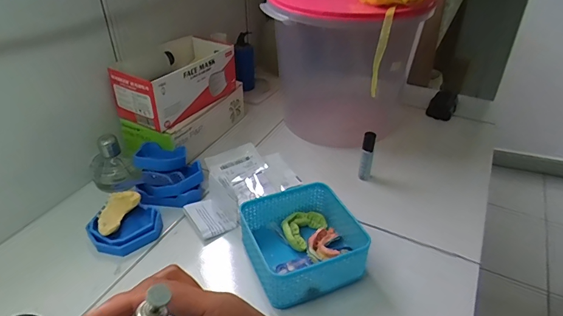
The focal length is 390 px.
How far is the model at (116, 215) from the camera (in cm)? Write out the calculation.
Edges: (135, 191), (100, 234)
Actual size ≈ 7.8 cm
Apparent size = sqrt((135 - 100)^2 + (234 - 191)^2) = 55 px
Depth = focal length * actual size / apparent size = 390 * 7.8 / 55 = 55.3 cm
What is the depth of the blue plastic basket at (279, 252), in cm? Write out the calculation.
Edges: (253, 268), (361, 225)
Actual size ≈ 15.0 cm
Apparent size = sqrt((361 - 253)^2 + (268 - 225)^2) = 116 px
Depth = focal length * actual size / apparent size = 390 * 15.0 / 116 = 50.4 cm
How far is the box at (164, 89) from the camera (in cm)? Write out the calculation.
Edges: (116, 108), (235, 58)
Actual size ≈ 22.7 cm
Apparent size = sqrt((235 - 116)^2 + (108 - 58)^2) = 129 px
Depth = focal length * actual size / apparent size = 390 * 22.7 / 129 = 68.6 cm
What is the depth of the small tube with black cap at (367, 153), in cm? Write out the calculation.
Edges: (370, 131), (363, 180)
Actual size ≈ 8.1 cm
Apparent size = sqrt((370 - 363)^2 + (180 - 131)^2) = 49 px
Depth = focal length * actual size / apparent size = 390 * 8.1 / 49 = 64.5 cm
